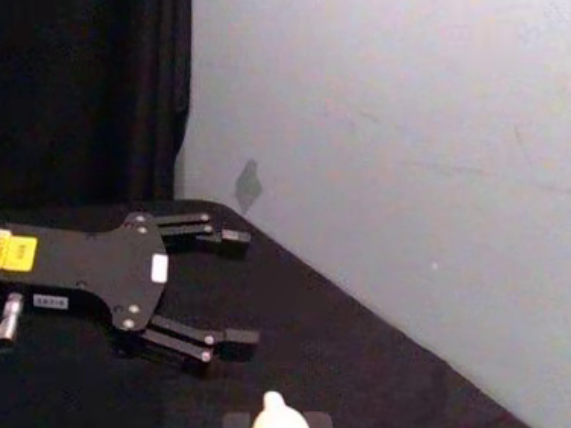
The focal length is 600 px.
Input: How far from the camera would you say the point at <433, 384> is? Answer in a sentence.
Output: The camera depth at the point at <433, 384> is 48.7 centimeters.
Input: depth of the point at <372, 123>
Answer in a sentence.
Output: The distance between the lens and the point at <372, 123> is 58.9 centimeters.
Input: depth check: the point at <172, 234> beyond the point at <400, 237>? Return a boolean.
Output: false
Input: How far does the point at <151, 105> lie from the point of view of this shot? Answer in a sentence.
Output: The point at <151, 105> lies at roughly 90.9 centimeters from the camera.
Input: The point at <70, 251> and the point at <258, 158>: which is further from the camera? Answer in a sentence.
Output: Between the point at <70, 251> and the point at <258, 158>, the object deeper in the scene is the point at <258, 158>.
Input: I'm wondering how far the point at <70, 251> is from the point at <151, 105>. Reply in plain English.
Output: Straight-line distance, the point at <151, 105> to the point at <70, 251>: 62.4 centimeters.
Input: What's the straight distance from the point at <172, 234> over to the point at <400, 237>? Answer in a sentence.
Output: The estimated distance from the point at <400, 237> to the point at <172, 234> is 27.9 centimeters.
